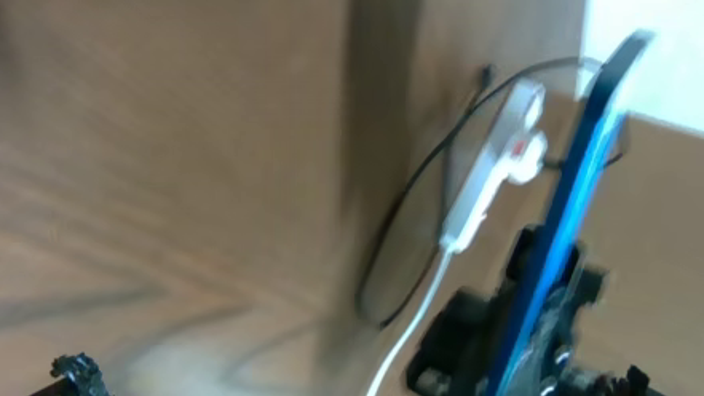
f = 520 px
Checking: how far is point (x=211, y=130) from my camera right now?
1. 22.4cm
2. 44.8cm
1.
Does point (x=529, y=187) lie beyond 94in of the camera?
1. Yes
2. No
2.
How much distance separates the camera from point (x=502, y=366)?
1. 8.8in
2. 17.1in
1.
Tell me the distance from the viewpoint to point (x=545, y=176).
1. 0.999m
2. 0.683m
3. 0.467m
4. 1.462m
1.
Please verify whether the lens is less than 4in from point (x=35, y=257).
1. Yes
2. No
2.
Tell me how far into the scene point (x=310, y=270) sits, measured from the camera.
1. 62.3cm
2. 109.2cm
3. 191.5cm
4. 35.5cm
4.
